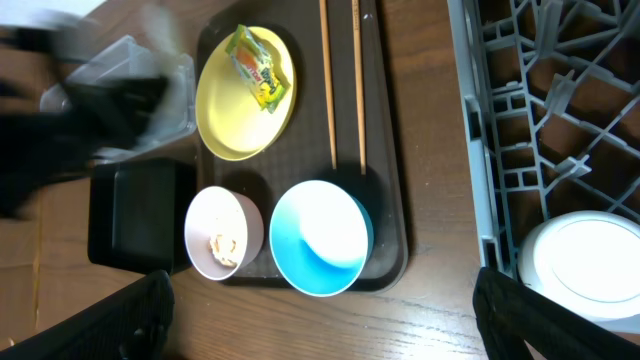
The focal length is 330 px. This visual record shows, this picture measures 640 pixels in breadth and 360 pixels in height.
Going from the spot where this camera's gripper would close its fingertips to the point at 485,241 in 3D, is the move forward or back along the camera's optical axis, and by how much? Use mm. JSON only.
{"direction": "forward", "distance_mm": 117}

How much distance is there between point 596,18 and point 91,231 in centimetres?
77.8

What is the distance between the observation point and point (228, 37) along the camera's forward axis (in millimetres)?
466

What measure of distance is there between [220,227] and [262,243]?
7.3 centimetres

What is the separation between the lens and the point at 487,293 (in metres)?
0.089

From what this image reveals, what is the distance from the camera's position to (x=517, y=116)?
0.922 ft

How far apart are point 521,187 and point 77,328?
0.996 ft

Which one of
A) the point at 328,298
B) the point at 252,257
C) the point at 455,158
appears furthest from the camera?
the point at 252,257

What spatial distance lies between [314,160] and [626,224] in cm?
28.7

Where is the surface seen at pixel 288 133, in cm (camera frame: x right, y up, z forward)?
(-3.7, 5.8, 42.1)

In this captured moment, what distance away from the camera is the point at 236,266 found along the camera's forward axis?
433mm

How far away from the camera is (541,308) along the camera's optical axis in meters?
0.069

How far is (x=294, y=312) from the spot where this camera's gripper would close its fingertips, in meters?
0.338

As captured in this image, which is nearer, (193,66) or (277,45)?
(277,45)

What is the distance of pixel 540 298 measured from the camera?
7.3 centimetres

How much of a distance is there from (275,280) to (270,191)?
11.6cm

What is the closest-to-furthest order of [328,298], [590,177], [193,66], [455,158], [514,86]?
[590,177] < [514,86] < [455,158] < [328,298] < [193,66]

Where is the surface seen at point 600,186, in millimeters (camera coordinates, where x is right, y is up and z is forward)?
(219, -6, 248)

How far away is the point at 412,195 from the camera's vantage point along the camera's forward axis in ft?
1.097

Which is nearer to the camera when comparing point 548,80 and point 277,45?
point 548,80

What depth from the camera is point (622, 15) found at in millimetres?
241

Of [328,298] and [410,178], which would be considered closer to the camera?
[410,178]

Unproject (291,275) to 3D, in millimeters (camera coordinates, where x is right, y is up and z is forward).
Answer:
(-28, -107, 358)

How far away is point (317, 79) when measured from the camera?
1.316 feet

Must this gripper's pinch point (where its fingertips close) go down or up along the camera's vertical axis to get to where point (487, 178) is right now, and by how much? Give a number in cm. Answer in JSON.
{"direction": "up", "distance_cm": 3.5}

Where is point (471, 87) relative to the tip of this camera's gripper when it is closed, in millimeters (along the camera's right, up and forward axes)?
(105, 96, 124)

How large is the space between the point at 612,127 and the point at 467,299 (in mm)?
184
